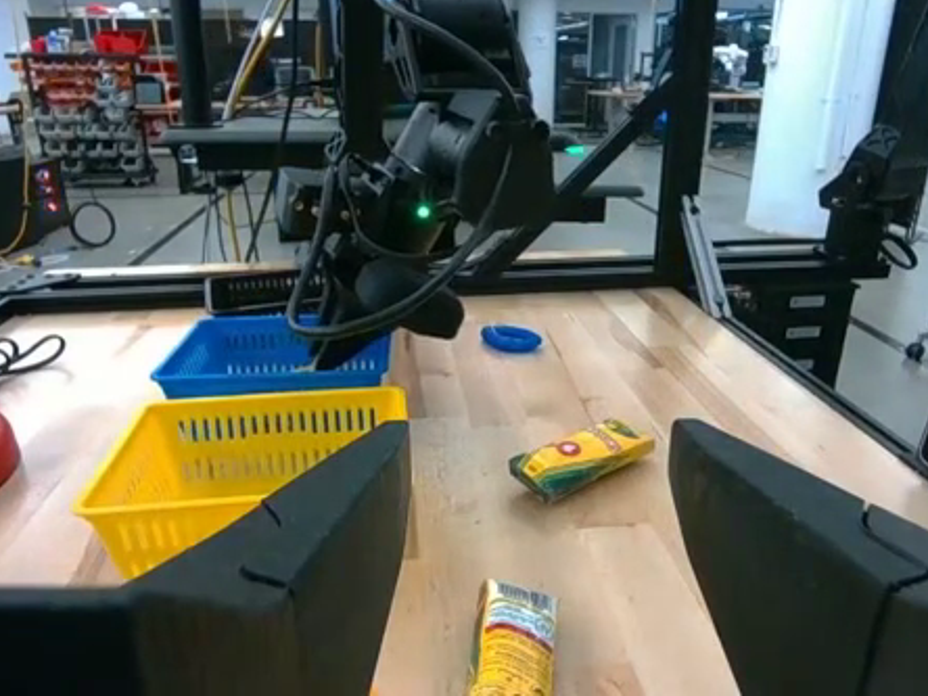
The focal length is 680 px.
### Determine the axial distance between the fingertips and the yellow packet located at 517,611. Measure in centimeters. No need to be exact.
around 13 centimeters

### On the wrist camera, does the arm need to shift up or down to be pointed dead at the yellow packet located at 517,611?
down

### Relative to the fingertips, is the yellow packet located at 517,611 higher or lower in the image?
lower

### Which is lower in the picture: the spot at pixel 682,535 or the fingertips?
the spot at pixel 682,535

